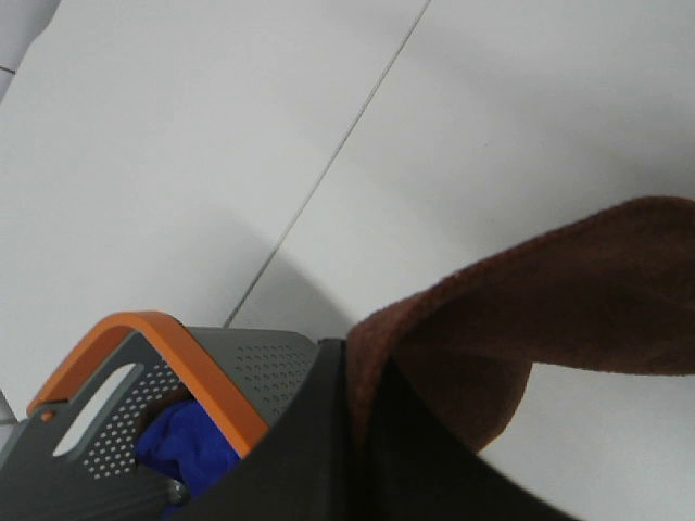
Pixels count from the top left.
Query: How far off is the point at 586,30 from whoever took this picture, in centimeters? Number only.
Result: 41.8
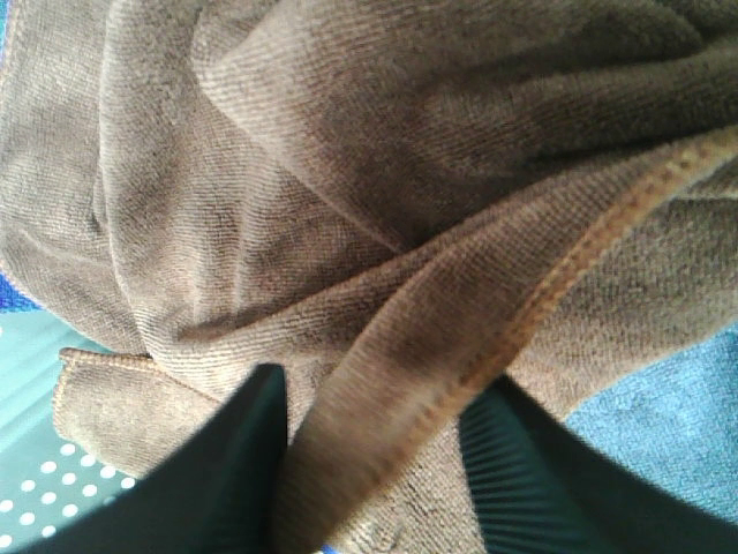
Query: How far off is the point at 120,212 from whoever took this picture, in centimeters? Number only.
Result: 16.8
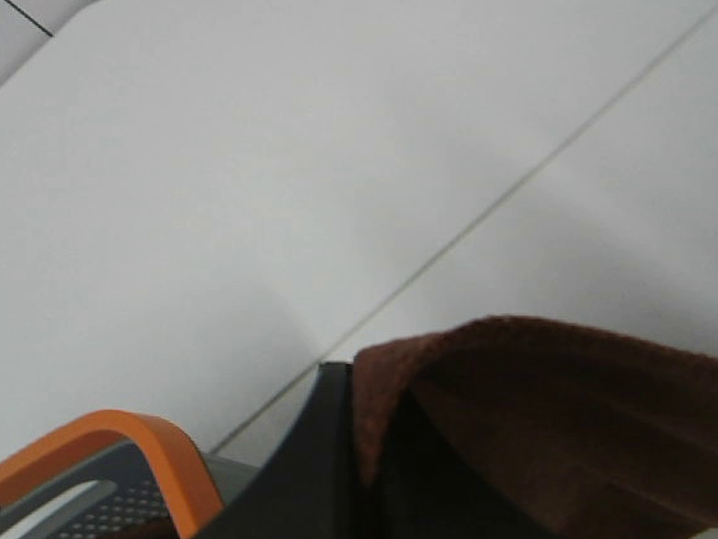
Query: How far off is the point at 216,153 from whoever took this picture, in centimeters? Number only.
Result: 60.5
